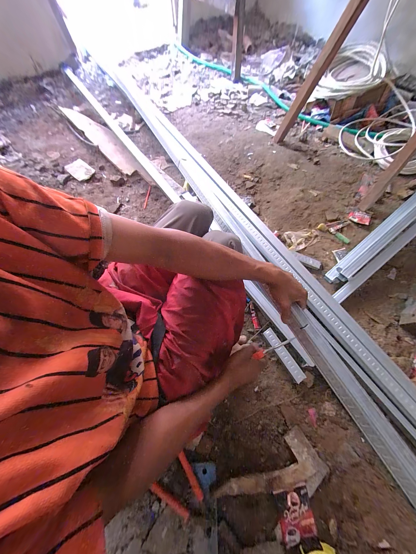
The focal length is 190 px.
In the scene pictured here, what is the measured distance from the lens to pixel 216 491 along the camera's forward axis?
0.47 m

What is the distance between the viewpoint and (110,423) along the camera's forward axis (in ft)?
0.70

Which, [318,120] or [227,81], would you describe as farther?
[227,81]

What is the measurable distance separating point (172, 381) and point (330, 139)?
1.44 m

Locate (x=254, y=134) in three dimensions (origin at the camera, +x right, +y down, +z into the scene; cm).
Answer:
(27.5, -84.0, 110.7)

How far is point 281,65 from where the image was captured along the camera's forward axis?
4.402 ft

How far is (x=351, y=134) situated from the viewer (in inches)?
42.72

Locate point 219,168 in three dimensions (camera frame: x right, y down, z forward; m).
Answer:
(0.062, -0.588, 1.014)

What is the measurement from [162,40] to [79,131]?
3.572 ft

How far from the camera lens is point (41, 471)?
13.7 cm

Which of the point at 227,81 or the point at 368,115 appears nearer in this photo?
the point at 368,115

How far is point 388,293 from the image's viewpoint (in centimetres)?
74.2

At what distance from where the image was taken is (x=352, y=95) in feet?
3.44

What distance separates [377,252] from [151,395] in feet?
2.92

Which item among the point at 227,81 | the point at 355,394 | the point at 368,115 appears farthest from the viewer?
the point at 227,81

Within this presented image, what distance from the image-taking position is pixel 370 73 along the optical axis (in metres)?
0.99

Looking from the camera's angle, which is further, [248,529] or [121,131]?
[121,131]

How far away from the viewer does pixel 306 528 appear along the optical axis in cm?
46.0

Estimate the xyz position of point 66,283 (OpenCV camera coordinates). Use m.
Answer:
(-0.179, 0.008, 0.236)

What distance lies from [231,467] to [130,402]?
46.0 centimetres

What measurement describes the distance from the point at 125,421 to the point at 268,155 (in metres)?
1.24

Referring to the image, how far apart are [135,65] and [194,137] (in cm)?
103.3

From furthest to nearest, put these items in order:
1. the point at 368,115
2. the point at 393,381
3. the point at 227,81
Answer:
1. the point at 227,81
2. the point at 368,115
3. the point at 393,381
